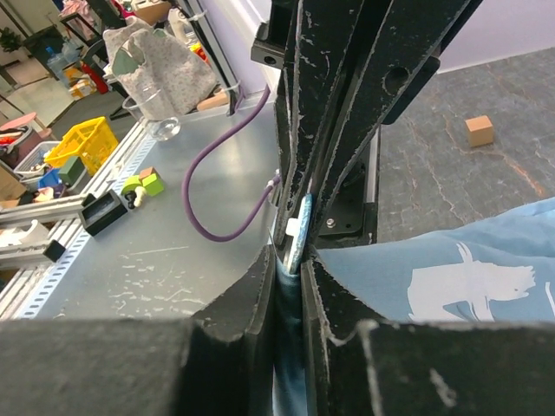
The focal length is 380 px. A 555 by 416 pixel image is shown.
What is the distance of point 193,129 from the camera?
2.527 ft

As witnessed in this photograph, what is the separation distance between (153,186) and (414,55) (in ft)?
1.891

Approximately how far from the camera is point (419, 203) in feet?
1.368

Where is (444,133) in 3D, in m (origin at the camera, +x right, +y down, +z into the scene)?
(0.220, -0.099, 0.482)

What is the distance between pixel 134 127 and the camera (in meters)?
0.903

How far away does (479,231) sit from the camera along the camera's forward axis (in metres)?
0.326

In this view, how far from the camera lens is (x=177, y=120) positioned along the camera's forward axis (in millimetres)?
801

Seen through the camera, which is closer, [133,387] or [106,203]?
[133,387]

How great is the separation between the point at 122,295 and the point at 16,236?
1.166ft

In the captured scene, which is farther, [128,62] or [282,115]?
[128,62]

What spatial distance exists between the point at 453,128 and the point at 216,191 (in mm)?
351

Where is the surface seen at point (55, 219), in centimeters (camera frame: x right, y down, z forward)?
(-40.9, 2.2, 70.7)

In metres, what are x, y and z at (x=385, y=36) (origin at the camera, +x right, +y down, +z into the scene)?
(0.034, -0.053, 0.115)

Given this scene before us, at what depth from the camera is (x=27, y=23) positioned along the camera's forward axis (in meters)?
4.308

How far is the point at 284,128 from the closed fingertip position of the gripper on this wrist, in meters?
0.062

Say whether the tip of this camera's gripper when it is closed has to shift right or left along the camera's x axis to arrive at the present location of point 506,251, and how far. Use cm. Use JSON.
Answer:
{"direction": "right", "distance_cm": 19.2}

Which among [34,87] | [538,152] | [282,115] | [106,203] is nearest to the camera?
[282,115]

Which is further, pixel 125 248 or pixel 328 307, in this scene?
pixel 125 248

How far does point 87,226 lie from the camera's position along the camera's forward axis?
615 millimetres

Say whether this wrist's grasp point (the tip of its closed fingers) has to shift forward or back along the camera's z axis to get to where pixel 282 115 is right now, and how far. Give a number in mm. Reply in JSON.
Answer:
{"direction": "forward", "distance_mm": 31}

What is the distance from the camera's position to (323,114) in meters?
0.131

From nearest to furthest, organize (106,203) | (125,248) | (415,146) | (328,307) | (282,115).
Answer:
(328,307), (282,115), (415,146), (125,248), (106,203)

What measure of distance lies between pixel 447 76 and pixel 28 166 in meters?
3.303

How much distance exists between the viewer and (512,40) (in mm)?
575

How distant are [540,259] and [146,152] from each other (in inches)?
27.34

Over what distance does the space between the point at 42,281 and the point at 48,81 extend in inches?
199.57

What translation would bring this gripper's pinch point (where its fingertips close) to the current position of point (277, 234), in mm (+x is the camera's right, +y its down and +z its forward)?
(-5, -7, 0)
